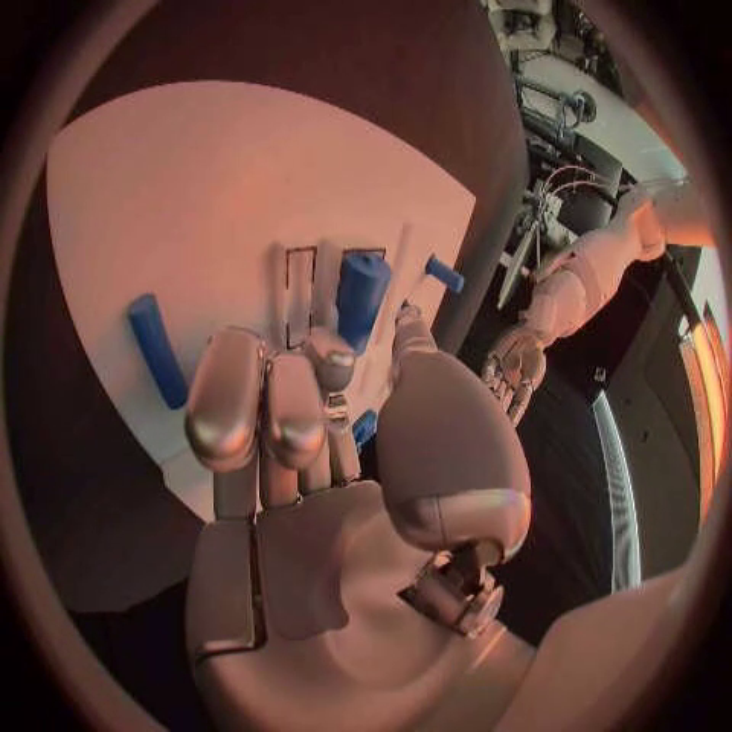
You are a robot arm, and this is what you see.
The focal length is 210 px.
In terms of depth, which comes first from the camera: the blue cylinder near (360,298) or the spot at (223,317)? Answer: the spot at (223,317)
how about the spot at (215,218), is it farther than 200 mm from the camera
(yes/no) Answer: No.
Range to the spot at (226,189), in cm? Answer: Around 6.9 cm.
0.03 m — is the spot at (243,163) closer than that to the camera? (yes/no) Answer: No.
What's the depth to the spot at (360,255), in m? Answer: 0.124 m or so.
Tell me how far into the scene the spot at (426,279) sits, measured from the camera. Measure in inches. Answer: Looks like 9.4 in.
